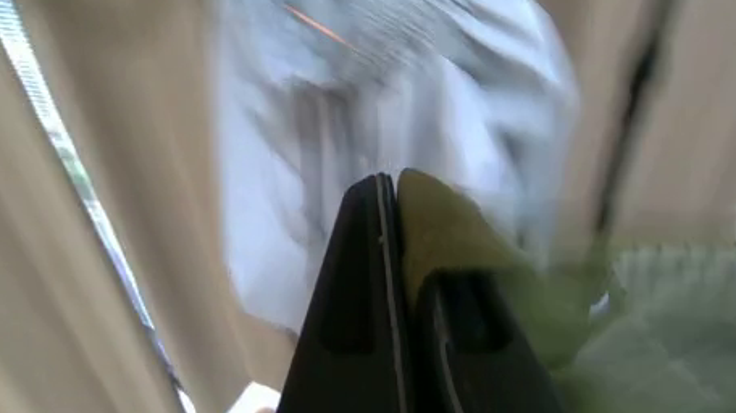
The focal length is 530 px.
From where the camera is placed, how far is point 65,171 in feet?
1.969

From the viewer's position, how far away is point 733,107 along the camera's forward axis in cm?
87.8

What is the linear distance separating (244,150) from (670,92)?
66.1cm

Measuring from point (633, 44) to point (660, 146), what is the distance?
0.217 metres

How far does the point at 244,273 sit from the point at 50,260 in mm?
258

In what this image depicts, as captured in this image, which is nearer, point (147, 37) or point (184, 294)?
point (147, 37)

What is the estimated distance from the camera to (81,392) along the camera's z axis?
813 mm

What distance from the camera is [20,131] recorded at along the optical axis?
21.81 inches

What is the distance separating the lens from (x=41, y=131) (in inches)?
22.19

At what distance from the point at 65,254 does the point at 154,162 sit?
0.167 meters

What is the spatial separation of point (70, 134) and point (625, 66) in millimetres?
747

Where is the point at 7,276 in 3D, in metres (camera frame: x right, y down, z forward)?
(-0.464, 0.090, 0.654)

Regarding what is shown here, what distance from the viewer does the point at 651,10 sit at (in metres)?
0.718

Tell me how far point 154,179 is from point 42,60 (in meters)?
0.189

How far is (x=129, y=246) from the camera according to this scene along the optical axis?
697 millimetres

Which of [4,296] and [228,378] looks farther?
[228,378]

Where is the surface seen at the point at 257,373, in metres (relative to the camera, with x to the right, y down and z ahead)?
(-0.211, 0.319, 0.986)

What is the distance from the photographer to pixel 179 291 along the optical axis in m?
0.785

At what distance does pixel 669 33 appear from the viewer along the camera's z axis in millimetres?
756

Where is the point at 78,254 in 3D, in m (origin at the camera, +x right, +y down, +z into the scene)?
(-0.376, 0.062, 0.666)

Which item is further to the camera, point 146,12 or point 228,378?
point 228,378
